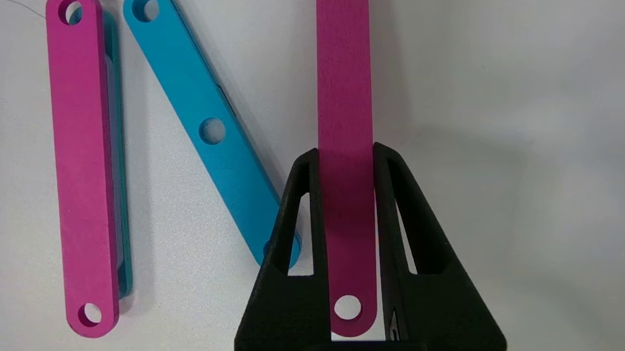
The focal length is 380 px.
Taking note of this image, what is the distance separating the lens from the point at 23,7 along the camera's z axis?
5.85 inches

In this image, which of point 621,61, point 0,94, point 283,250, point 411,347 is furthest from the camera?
point 0,94

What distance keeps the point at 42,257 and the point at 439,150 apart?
16.6cm

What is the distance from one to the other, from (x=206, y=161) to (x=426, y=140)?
0.267 ft

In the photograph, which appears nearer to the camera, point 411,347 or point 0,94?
point 411,347

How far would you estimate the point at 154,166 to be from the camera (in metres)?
0.15

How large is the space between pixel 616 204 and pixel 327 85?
112 mm

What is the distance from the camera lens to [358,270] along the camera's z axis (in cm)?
12.3

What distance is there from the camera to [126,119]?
0.15 metres

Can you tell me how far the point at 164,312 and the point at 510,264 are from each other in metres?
0.14

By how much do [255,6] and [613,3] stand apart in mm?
127

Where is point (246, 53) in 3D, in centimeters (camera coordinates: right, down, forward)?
(-2.5, -4.6, 14.2)

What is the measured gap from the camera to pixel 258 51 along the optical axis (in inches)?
5.57

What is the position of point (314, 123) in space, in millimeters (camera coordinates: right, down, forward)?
(1, -19, 141)

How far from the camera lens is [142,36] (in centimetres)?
13.7

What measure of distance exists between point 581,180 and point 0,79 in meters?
0.23

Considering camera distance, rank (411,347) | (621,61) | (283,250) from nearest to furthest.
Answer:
(411,347) < (283,250) < (621,61)

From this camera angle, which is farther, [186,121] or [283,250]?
[186,121]

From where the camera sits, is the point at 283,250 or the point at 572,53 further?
the point at 572,53

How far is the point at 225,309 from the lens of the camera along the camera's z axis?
149 millimetres

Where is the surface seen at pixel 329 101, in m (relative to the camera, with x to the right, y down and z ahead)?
(0.006, -0.025, 0.124)

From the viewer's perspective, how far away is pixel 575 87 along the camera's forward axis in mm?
132

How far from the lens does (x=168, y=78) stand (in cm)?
13.8
